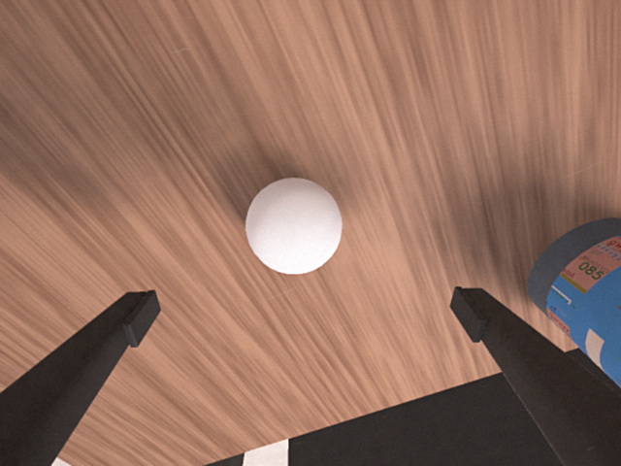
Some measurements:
Can you tell how far the ball at column 293, row 225 is from the camera?
A. 104 millimeters
B. 50 millimeters
Answer: A
How much distance separates the camera from the spot at column 427, row 297?
A. 171 millimeters
B. 91 millimeters
C. 322 millimeters
Answer: A
Is the spot at column 444, row 238 nearer than 210 millimeters to the camera or not?
A. Yes
B. No
Answer: A
Check which of the spot at column 575, row 316 and the spot at column 225, row 334 is farther from the camera.
A. the spot at column 575, row 316
B. the spot at column 225, row 334
Answer: B
